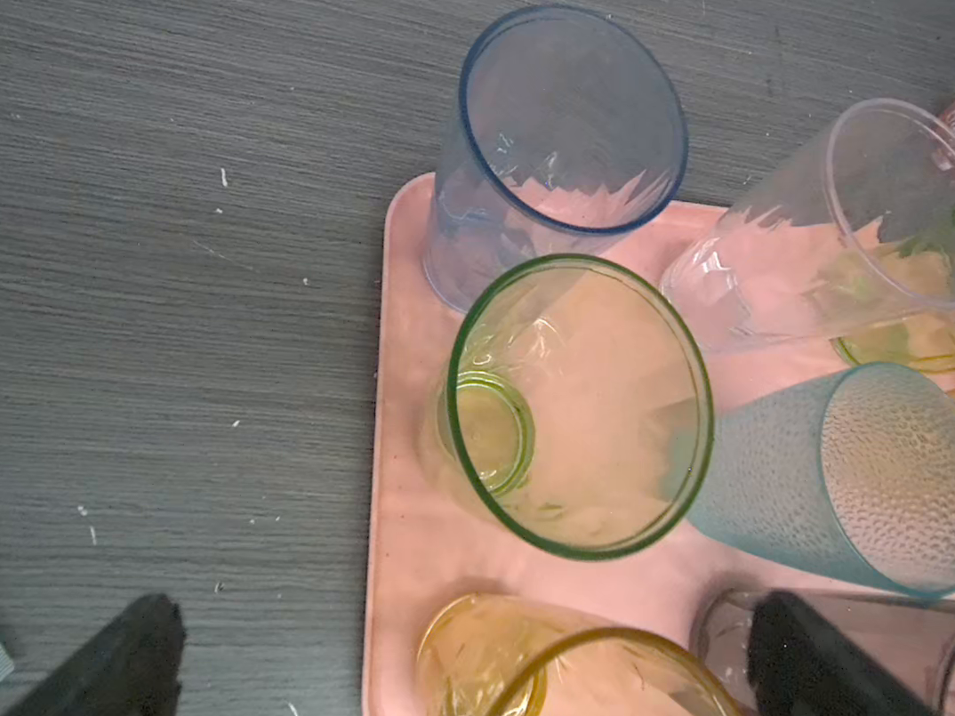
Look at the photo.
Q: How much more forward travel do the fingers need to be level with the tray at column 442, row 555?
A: Around 0.140 m forward.
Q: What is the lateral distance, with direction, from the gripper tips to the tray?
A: About 0.007 m left, I think.
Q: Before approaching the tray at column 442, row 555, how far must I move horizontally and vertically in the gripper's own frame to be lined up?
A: Move the gripper 0.007 m left and 0.146 m down.
